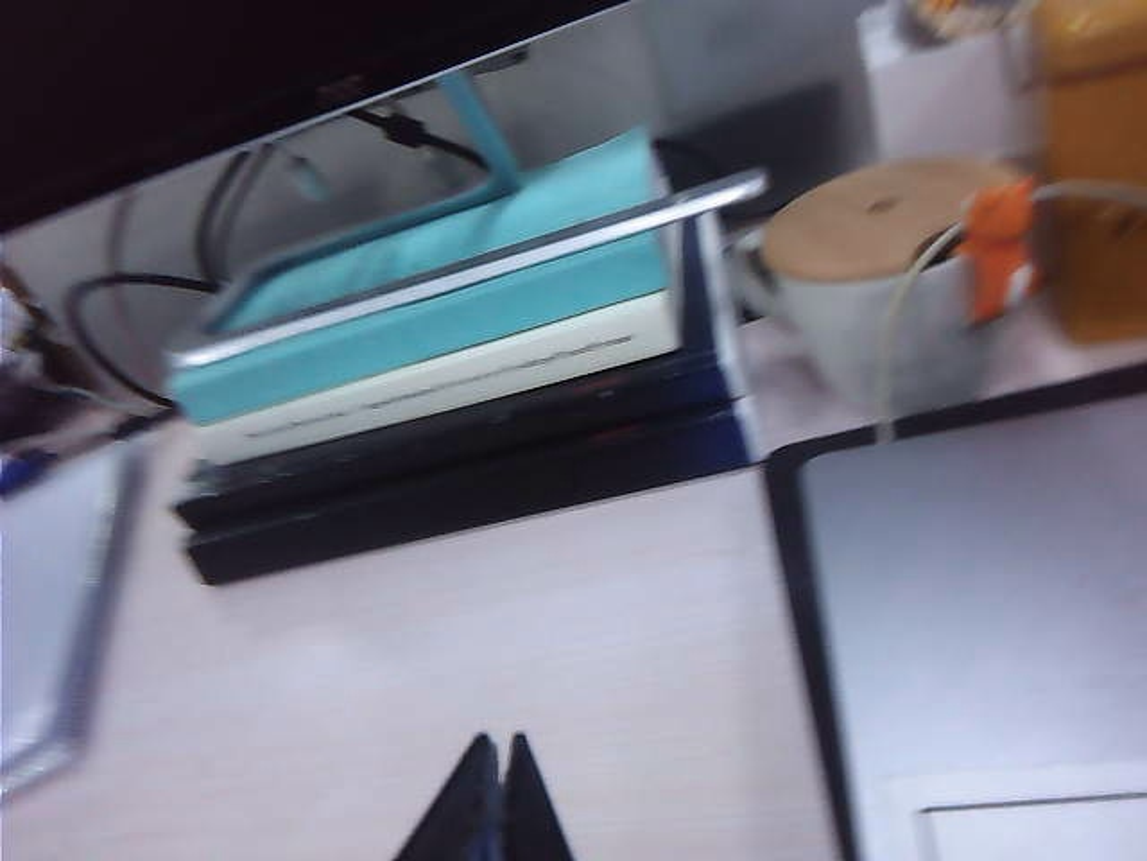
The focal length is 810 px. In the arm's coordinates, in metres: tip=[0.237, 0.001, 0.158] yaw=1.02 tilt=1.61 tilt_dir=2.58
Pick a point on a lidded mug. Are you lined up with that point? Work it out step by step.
Lidded mug: at (879, 269)
Going straight down, the gripper lands: below the picture
Offset right in the picture ≈ 0.100 m
Offset up in the picture ≈ 0.228 m
Picture right, in the arm's axes = (cos(yaw), sin(yaw)) = (cos(1.02), sin(1.02)) = (0.523, 0.852)
Picture up, in the arm's axes = (-sin(yaw), cos(yaw)) = (-0.852, 0.523)
Move = offset right × picture right + offset up × picture up = 0.100 × (0.523, 0.852) + 0.228 × (-0.852, 0.523) = (-0.142, 0.204) m
Target = tip + move = (0.237, 0.001) + (-0.142, 0.204) = (0.095, 0.205) m
Distance to move = √((-0.142)² + 0.204²) = 0.249 m
Lined up (within 0.02 m)? 0.249 ≥ 0.02, so no
